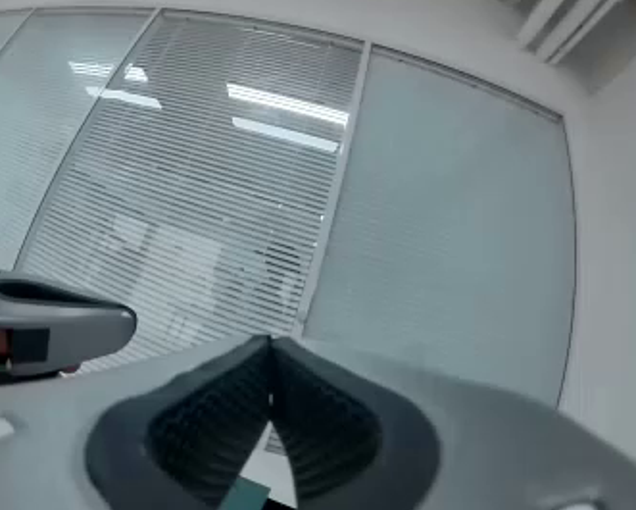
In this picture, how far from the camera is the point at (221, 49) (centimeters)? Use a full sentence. Relative to the camera, the point at (221, 49) sits at a depth of 104.8 cm.
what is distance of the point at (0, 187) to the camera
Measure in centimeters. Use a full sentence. Relative to the camera, the point at (0, 187) sits at a depth of 79.2 cm.
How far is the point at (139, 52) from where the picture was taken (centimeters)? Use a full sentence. In this image, the depth of the point at (139, 52) is roughly 98.6 cm.
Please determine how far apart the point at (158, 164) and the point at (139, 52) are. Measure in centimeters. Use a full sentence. In the real scene, the point at (158, 164) and the point at (139, 52) are separated by 66.3 cm, point to point.
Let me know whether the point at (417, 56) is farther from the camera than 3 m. No.
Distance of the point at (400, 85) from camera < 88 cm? No.
